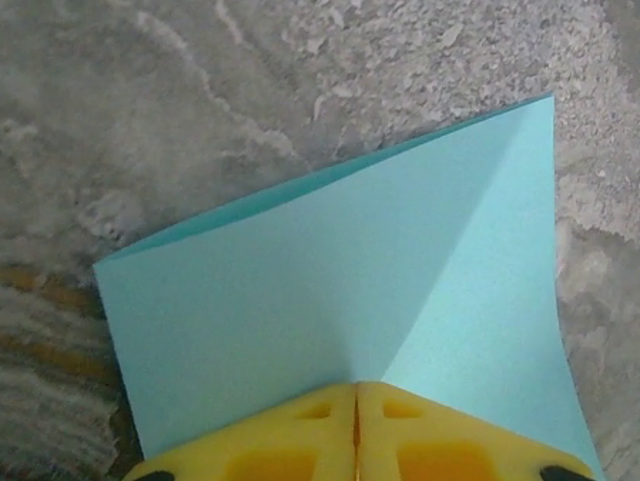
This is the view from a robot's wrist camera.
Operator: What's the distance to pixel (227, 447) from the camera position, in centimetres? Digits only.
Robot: 7
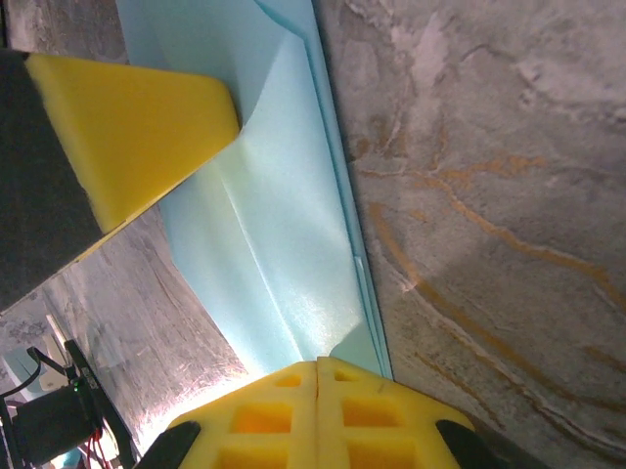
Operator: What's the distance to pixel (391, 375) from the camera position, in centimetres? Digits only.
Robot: 8
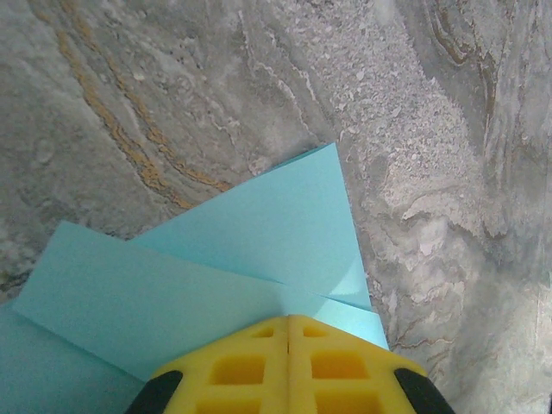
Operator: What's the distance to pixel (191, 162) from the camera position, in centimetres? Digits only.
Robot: 7
